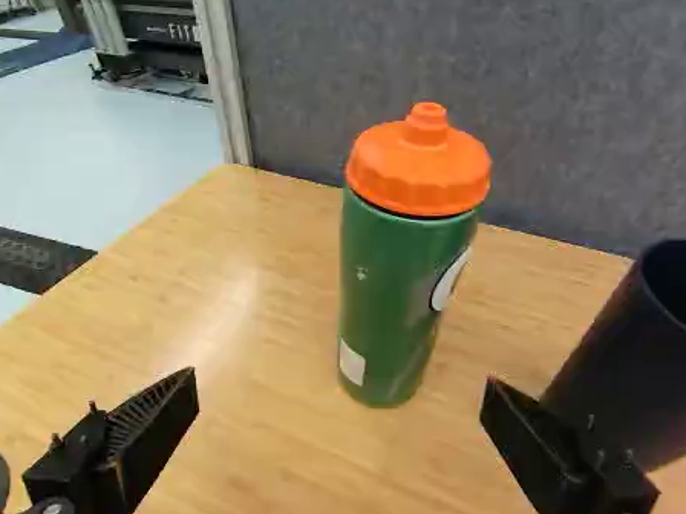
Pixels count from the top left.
Input: Grasp planning: width of the green plastic bottle, in centimeters? A rough figure will do.
Output: About 7 centimeters.
Input: Distance of the green plastic bottle from the lens, in centimeters? A rough figure will do.
Output: About 16 centimeters.
